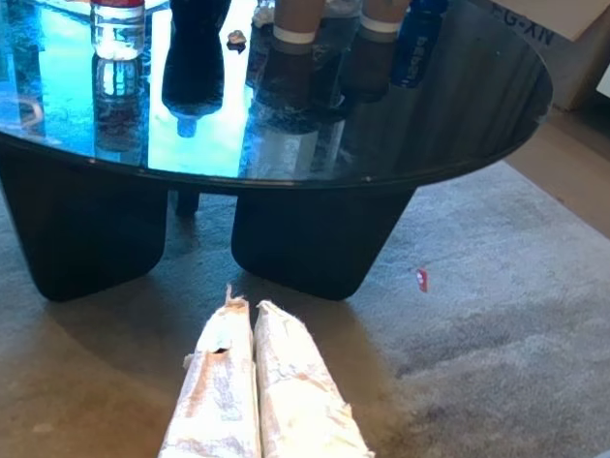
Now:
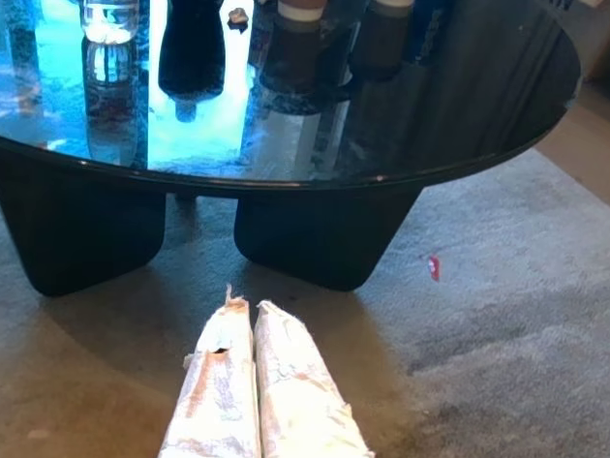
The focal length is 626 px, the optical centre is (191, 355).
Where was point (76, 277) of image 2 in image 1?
[81, 283]
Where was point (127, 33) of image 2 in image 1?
[134, 51]
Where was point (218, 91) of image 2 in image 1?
[218, 103]
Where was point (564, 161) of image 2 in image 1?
[546, 183]
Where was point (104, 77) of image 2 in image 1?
[112, 91]
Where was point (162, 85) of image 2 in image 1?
[164, 99]
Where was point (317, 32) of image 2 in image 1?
[309, 54]
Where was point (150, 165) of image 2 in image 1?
[155, 165]
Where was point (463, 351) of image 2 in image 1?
[449, 357]
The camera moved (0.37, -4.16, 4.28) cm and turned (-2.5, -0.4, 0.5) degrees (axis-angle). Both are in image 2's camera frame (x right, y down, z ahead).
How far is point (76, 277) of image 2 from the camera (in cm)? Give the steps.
In image 1: (81, 283)
Lens distortion: small
Corrected for the turn = (81, 283) rotated by (2.5, 0.4, -0.5) degrees = (84, 256)
Disparity in y = 256 - 277 = -21 px
Pixels from centre = 256 - 355 = -99 px
Depth = (focal length × move down - pixels from centre × move ahead) / disparity = (626 × (-4.16) - (-99) × 4.28) / (-21) = (-2604.16 - (-423.72)) / (-21) = -2180.44 / (-21) = 103.8 cm
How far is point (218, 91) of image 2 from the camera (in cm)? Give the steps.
In image 1: (218, 103)
Lens distortion: small
Corrected for the turn = (218, 103) rotated by (2.5, 0.4, -0.5) degrees = (221, 70)
Disparity in y = 70 - 91 = -21 px
Pixels from centre = 70 - 355 = -285 px
Depth = (focal length × move down - pixels from centre × move ahead) / disparity = (626 × (-4.16) - (-285) × 4.28) / (-21) = (-2604.16 - (-1219.8)) / (-21) = -1384.36 / (-21) = 65.9 cm
